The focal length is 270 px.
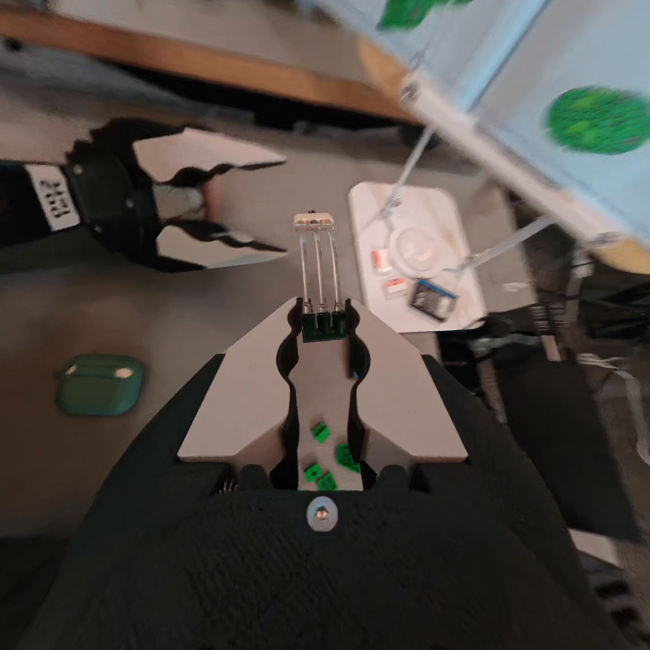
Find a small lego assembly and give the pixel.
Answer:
(318, 267)

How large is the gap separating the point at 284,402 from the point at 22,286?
1.116 ft

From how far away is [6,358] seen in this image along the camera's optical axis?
0.242 m

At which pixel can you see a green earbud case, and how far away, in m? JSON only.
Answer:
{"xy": [98, 387], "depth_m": 0.229}

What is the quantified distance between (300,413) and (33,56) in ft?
1.816

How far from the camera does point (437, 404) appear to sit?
76 millimetres

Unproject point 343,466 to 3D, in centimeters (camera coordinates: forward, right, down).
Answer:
(27.5, 1.8, 14.2)

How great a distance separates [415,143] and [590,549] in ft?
1.943

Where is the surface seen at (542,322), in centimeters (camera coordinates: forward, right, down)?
(33.7, 26.8, -0.3)

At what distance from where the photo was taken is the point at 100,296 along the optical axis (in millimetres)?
275

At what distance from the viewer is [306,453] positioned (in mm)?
272

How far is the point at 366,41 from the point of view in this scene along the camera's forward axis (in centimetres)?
22.2

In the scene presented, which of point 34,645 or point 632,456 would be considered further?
point 632,456

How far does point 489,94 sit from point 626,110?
0.267 feet

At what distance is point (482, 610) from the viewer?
4.0cm

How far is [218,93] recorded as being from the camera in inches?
14.49

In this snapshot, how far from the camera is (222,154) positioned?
0.172 m

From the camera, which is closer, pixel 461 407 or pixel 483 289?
pixel 461 407

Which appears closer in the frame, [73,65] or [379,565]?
[379,565]
